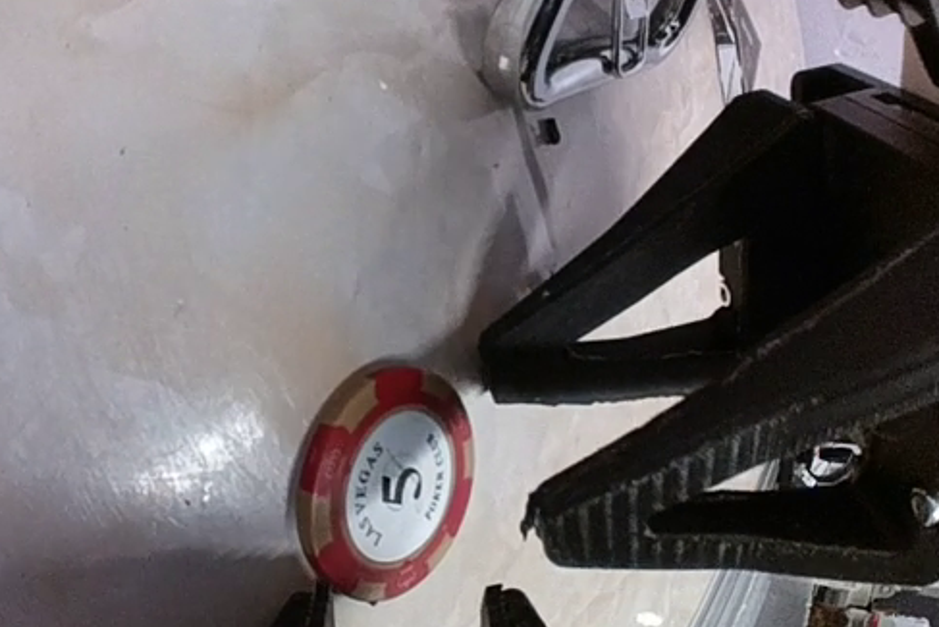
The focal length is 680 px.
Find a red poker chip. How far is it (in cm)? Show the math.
Pixel: (384, 487)
Endpoints: (354, 597), (416, 368)
Apparent size = √((416 − 354)² + (597 − 368)²) = 237 px
True size ≈ 3.9 cm
Depth = focal length × true size ÷ apparent size = 680 × 3.9 ÷ 237 = 11.2 cm
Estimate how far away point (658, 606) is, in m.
0.221
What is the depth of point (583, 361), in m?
0.123
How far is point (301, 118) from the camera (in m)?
0.094
